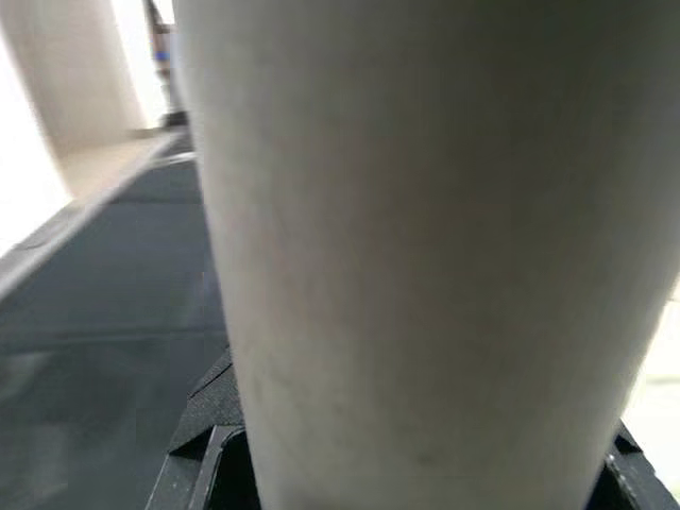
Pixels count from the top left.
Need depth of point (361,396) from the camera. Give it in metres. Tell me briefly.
In camera coordinates, point (361,396) has a depth of 0.050 m.
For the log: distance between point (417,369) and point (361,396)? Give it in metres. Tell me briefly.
Measured point to point, point (417,369) and point (361,396) are 0.008 m apart.
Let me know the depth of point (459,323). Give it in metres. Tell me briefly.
The camera is separated from point (459,323) by 0.044 m.
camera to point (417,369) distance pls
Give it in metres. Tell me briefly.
Along the camera's viewing axis, point (417,369) is 0.047 m out.
